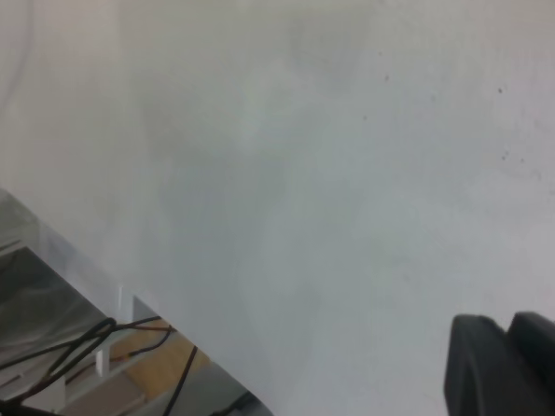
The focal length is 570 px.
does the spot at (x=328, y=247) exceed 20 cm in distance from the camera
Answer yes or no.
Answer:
Yes
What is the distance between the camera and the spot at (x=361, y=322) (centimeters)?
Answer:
Approx. 28.2 cm
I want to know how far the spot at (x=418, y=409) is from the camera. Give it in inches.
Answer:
Approx. 10.9 in
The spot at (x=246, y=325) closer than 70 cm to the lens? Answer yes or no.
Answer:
Yes
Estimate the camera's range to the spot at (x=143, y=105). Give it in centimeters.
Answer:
Approx. 34.1 cm
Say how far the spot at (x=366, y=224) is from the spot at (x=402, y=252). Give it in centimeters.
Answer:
Approx. 2.1 cm
